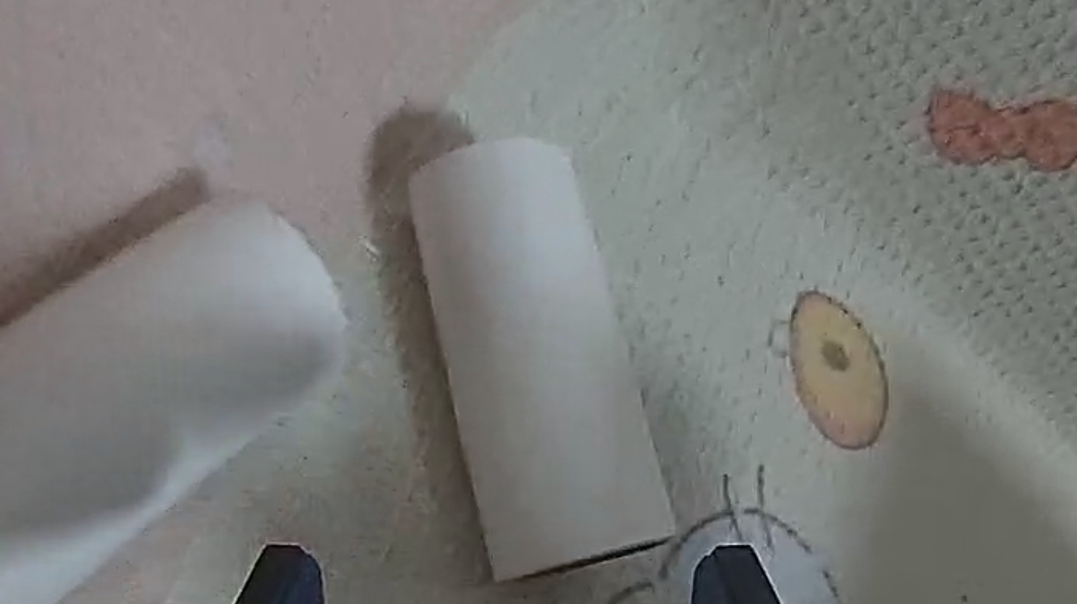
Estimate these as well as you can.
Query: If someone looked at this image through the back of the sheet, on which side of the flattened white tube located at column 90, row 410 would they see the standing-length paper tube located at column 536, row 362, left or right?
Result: left
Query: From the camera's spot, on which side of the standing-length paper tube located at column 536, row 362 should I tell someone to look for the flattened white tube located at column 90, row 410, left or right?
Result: left
